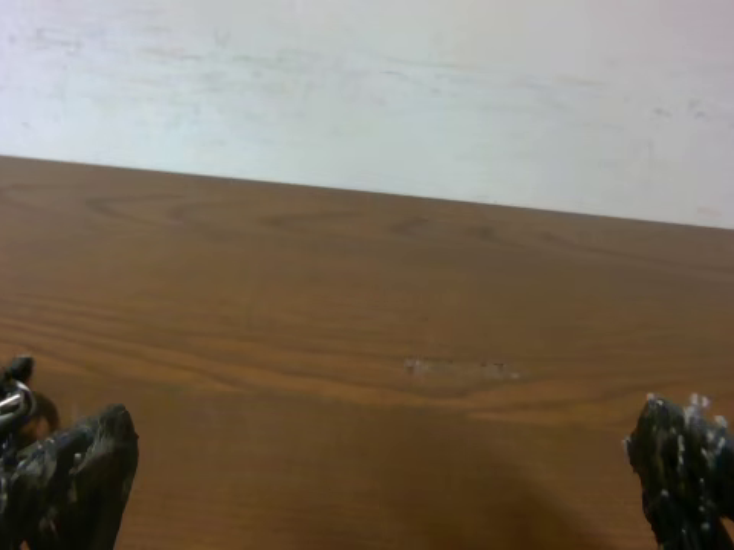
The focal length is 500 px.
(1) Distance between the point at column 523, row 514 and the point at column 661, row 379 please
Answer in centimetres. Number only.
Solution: 17.4
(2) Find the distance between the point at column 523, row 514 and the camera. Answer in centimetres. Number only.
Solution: 26.4
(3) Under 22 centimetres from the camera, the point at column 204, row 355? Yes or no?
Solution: No.
